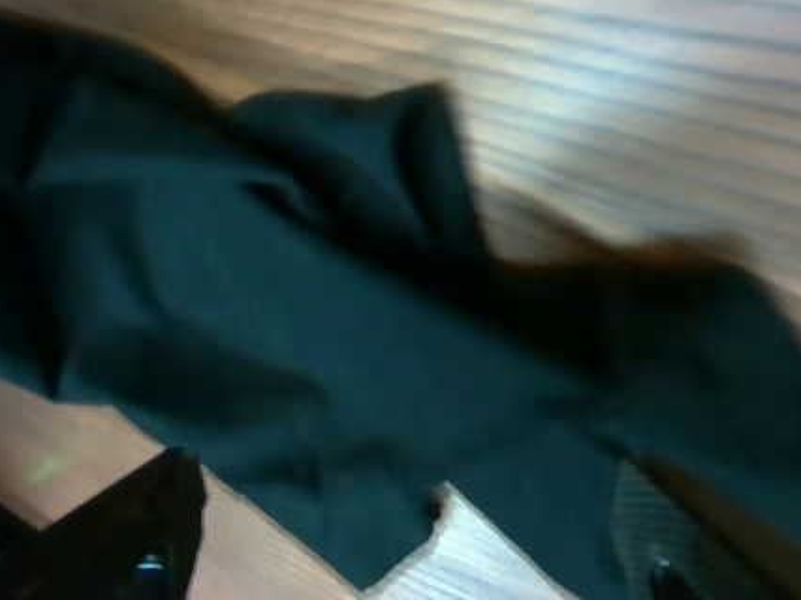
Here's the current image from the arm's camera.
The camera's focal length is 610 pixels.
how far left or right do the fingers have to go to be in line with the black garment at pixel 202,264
left 8.2 centimeters

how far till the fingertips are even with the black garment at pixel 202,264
14.5 centimeters

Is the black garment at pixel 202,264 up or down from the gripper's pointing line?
down

